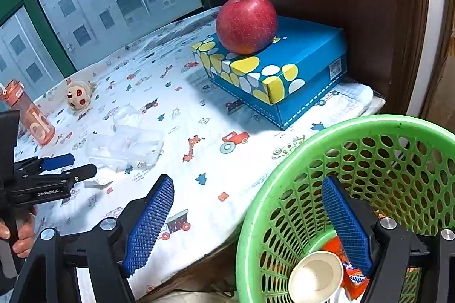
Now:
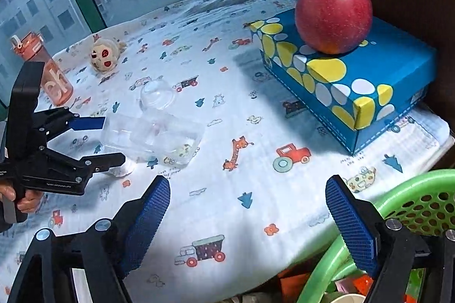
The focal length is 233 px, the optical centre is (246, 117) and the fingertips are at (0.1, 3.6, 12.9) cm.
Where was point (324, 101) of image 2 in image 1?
[247, 90]
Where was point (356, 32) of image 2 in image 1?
[262, 32]
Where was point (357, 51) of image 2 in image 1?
[270, 47]
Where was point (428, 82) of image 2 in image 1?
[338, 56]
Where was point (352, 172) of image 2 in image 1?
[284, 142]
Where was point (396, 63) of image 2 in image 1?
[300, 47]
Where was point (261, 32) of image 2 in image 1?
[199, 51]
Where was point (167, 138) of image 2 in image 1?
[138, 147]
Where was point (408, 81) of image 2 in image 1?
[312, 58]
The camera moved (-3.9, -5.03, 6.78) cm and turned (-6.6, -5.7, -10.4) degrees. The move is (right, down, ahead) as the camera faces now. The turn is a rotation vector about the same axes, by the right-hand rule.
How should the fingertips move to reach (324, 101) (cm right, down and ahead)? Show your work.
In image 1: (247, 90)
Lens distortion: too large to triangulate
Estimated depth: about 22.7 cm
Right of the camera: about 8.0 cm
Down from the camera: about -1.6 cm
Offset = (right, down, depth) - fingertips = (8.0, -1.6, 22.7) - (0.1, 3.6, 12.9) = (7.9, -5.2, 9.8) cm
Between the fingers? no
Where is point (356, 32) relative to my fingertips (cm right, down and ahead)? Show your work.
In image 1: (262, 32)
Lens distortion: too large to triangulate
Estimated depth: about 20.1 cm
Right of the camera: about 11.0 cm
Down from the camera: about -8.4 cm
Offset = (right, down, depth) - fingertips = (11.0, -8.4, 20.1) - (0.1, 3.6, 12.9) = (10.9, -12.0, 7.2) cm
Between the fingers? no
